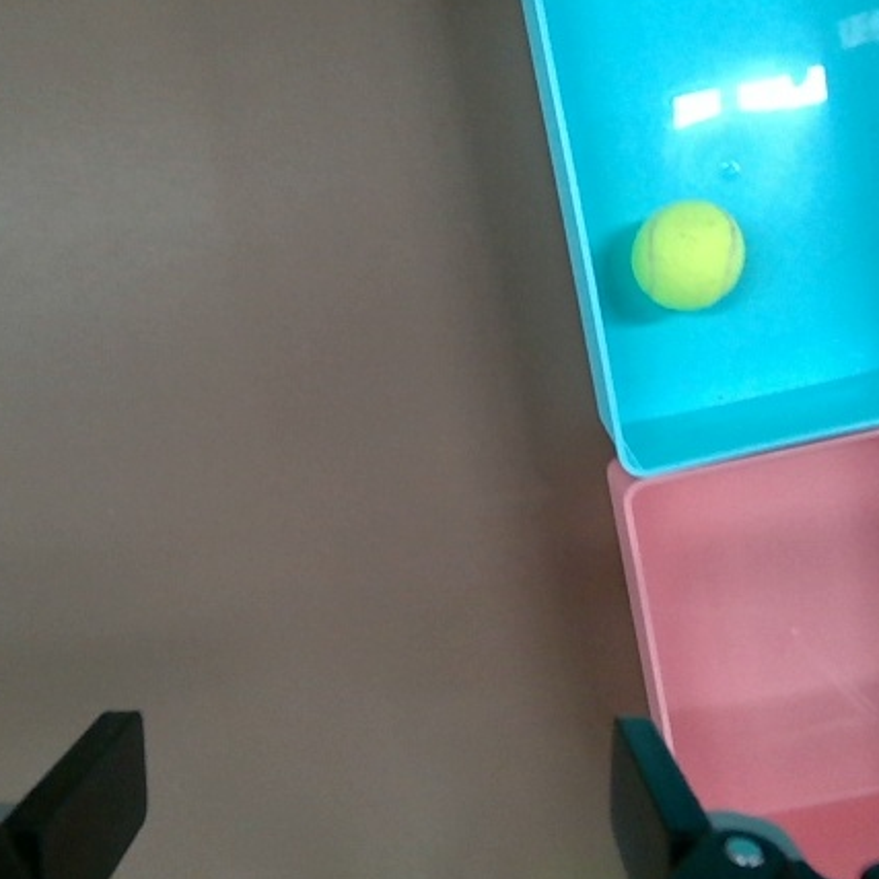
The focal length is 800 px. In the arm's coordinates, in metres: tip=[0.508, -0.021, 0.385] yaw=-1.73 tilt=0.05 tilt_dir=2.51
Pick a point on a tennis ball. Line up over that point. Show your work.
Tennis ball: pixel (690, 241)
Going straight down, the gripper lands at: (429, 440)
Gap right in the image ≈ 0.154 m
Gap up in the image ≈ 0.126 m
Image right, in the arm's axes = (cos(yaw), sin(yaw)) = (cos(-1.73), sin(-1.73)) = (-0.159, -0.987)
Image up, in the arm's axes = (-sin(yaw), cos(yaw)) = (0.987, -0.159)
Move = gap right × image right + gap up × image up = 0.154 × (-0.159, -0.987) + 0.126 × (0.987, -0.159) = (0.100, -0.172) m
Goal = tip + move = (0.508, -0.021) + (0.100, -0.172) = (0.608, -0.193) m
Length of the move = √(0.100² + (-0.172)²) = 0.199 m
Lined up already (within 0.02 m)? 0.199 ≥ 0.02, so no
